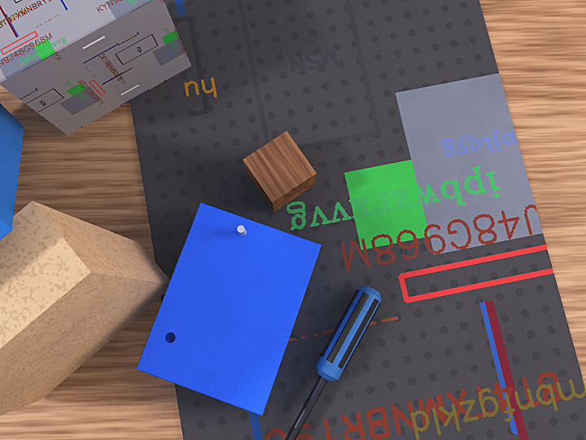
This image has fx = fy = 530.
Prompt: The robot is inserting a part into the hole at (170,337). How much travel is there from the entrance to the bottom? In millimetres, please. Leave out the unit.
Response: 9

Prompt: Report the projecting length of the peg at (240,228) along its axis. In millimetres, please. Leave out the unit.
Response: 14

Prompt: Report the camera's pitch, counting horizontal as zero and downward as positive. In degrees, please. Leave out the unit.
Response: 81

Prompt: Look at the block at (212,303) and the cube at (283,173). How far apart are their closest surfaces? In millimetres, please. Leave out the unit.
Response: 15

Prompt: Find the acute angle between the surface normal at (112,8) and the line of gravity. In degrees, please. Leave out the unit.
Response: 0

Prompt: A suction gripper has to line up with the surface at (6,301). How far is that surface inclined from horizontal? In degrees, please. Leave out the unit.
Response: 0

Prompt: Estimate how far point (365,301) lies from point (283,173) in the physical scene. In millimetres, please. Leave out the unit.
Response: 93

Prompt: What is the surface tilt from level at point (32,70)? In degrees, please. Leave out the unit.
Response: 89

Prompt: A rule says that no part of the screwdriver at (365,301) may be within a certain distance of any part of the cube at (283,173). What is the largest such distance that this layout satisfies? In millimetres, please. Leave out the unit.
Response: 71

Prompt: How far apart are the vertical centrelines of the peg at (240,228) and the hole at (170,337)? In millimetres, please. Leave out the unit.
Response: 73

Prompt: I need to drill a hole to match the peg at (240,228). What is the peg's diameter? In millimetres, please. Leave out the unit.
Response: 4

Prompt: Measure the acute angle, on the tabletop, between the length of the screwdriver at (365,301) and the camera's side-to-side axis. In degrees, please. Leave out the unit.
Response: 60

